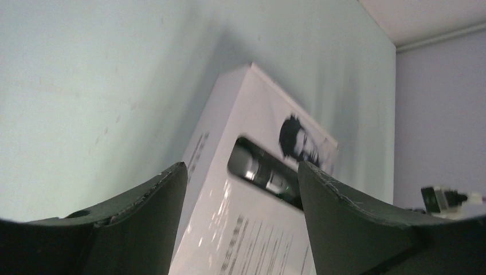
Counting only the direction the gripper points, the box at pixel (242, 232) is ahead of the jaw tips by 0.006 metres.
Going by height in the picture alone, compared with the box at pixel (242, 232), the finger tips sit higher.
